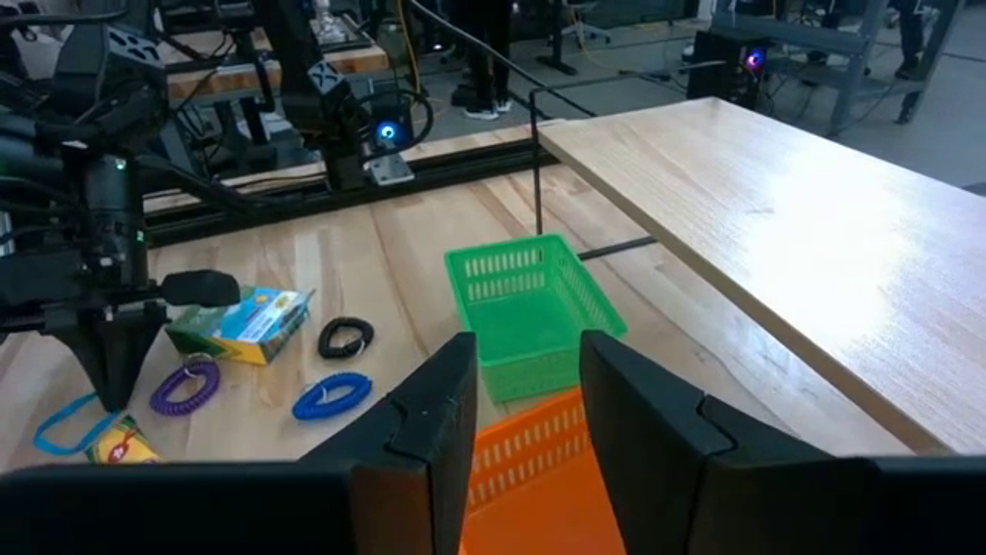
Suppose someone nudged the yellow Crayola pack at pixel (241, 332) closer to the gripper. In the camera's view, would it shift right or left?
Right

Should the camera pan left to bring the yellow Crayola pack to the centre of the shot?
Yes

